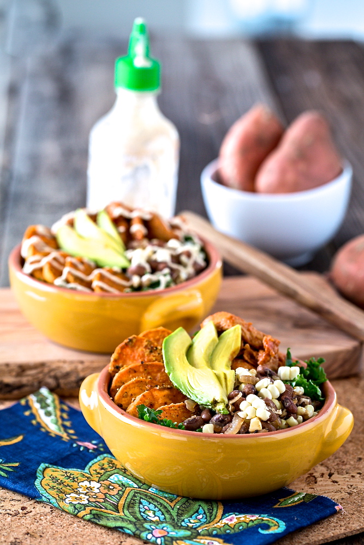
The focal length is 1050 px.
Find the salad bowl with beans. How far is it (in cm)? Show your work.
Location: (215, 434)
Opposite edges: (82, 408), (350, 425)
Apparent span = √((350 - 82)² + (425 - 408)²) = 269 px
Real span ≈ 18.0 cm
Distance from the camera = focal length × real span / apparent span = 1050 × 18.0 / 269 = 70.3 cm
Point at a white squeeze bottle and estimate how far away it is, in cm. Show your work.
Location: (134, 138)
Opposite edges: (132, 205), (139, 17)
Apparent span = √((139 - 132)² + (205 - 17)²) = 188 px
Real span ≈ 18.7 cm
Distance from the camera = focal length × real span / apparent span = 1050 × 18.7 / 188 = 104.4 cm
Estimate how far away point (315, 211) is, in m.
1.073
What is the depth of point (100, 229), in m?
0.888
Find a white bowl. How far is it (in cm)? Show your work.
Location: (278, 215)
Opposite edges: (206, 209), (342, 219)
Apparent span = √((342 - 206)² + (219 - 209)²) = 136 px
Real span ≈ 14.1 cm
Distance from the camera = focal length × real span / apparent span = 1050 × 14.1 / 136 = 108.9 cm
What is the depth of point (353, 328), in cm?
91.6
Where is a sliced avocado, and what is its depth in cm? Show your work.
Location: (191, 375)
Opposite edges: (165, 338), (223, 413)
Apparent span = √((223 - 165)² + (413 - 338)²) = 95 px
Real span ≈ 6.4 cm
Distance from the camera = focal length × real span / apparent span = 1050 × 6.4 / 95 = 70.7 cm
